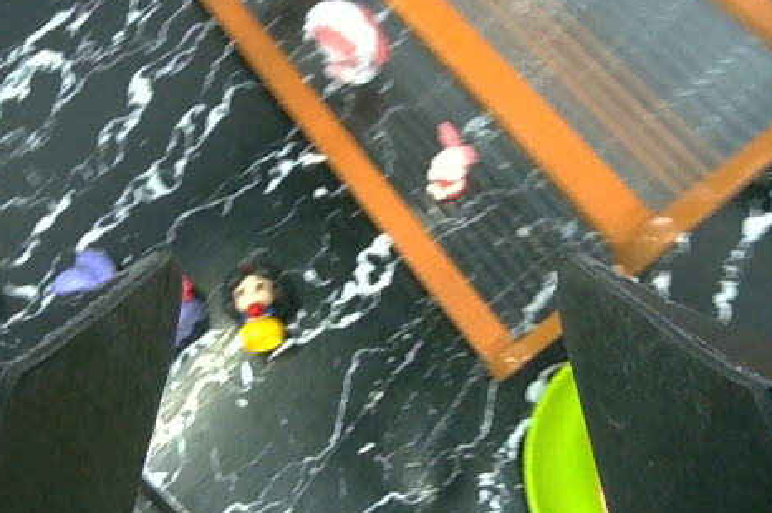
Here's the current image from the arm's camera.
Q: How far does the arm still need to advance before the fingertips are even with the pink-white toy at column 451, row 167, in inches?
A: 6.8 inches.
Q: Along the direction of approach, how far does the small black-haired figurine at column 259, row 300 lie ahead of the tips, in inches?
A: 4.3 inches.
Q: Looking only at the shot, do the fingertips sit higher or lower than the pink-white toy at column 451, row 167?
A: Lower.
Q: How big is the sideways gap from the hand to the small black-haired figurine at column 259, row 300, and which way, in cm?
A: Left by 6.5 centimeters.
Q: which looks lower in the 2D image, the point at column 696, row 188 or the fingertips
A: The fingertips.
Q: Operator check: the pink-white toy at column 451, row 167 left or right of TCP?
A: Right.
